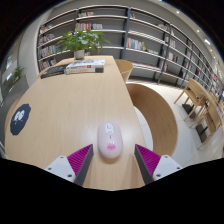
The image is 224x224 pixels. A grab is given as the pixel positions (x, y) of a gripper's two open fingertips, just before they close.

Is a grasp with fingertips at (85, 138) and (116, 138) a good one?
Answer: No

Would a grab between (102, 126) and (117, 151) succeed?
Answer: No

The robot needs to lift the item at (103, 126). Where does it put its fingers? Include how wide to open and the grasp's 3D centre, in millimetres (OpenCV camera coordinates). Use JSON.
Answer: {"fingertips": [[93, 140], [125, 139]], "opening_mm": 81, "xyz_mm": [-6, 72, 214]}

